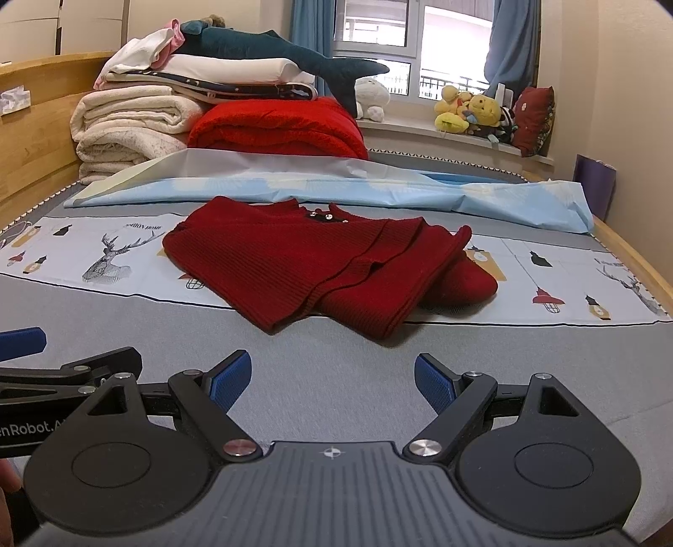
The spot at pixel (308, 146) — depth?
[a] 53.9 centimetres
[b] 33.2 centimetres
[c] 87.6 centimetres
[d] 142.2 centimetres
c

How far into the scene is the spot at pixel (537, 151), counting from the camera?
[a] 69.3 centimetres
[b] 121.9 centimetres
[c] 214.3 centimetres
b

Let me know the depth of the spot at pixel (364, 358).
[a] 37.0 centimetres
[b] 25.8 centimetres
a

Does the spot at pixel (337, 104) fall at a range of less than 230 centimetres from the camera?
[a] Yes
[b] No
a

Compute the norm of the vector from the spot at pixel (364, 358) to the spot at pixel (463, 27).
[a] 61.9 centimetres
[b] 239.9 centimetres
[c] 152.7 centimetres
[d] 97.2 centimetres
b

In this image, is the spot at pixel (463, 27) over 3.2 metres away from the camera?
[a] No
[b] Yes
a

